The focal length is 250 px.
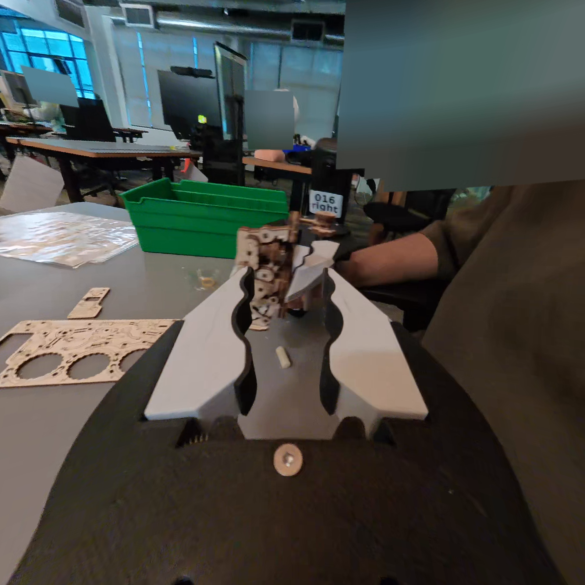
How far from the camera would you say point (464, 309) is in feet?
0.78

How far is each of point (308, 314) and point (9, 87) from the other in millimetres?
4648

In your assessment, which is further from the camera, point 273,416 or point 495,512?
point 273,416

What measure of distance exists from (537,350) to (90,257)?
1.888 feet

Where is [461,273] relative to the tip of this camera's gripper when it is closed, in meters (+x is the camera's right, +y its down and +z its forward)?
(0.180, -0.006, 0.109)

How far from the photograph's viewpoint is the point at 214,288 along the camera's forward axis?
0.38 metres

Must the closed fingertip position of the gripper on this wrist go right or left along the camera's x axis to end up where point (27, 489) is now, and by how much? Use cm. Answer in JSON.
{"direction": "left", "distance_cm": 16.9}

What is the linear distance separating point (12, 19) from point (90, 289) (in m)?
8.58

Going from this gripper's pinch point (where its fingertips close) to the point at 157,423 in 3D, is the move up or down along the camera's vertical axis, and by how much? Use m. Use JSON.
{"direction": "down", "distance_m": 0.047}

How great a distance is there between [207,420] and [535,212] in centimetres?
28.4

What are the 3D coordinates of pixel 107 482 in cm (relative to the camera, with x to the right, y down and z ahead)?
(-3.8, 3.9, 5.0)

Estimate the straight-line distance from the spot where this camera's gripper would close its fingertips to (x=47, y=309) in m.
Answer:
0.33

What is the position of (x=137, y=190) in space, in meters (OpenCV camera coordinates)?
(-0.278, -0.182, 0.441)

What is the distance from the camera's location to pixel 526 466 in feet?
0.49

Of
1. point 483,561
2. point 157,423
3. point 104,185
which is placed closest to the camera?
point 483,561

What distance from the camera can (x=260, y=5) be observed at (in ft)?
12.57

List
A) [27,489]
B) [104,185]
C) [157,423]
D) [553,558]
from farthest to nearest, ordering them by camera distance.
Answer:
[104,185]
[27,489]
[553,558]
[157,423]

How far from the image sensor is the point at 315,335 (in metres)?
0.32

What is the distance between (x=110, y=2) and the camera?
470.6 cm

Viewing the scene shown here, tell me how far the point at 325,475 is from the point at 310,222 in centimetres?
16.1

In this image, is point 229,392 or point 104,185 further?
point 104,185

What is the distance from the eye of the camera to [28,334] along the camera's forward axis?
0.855 ft

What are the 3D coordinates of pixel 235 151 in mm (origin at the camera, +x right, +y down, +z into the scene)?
(-695, -1730, 3020)

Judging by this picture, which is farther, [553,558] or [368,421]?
[553,558]

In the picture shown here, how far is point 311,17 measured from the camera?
14.191 feet

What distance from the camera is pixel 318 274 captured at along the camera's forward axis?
200 millimetres

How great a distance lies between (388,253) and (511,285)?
19.1 centimetres
